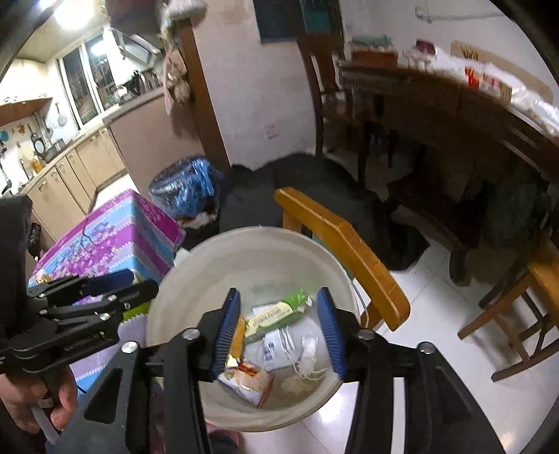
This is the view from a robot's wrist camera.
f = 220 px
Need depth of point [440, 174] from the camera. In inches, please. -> 27.8 in
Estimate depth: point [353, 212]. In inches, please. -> 33.3 in
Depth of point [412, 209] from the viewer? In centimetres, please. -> 81.2 cm
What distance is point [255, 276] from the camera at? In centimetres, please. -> 36.0 cm
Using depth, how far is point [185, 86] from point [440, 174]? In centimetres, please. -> 127.7 cm
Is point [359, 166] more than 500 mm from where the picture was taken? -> yes
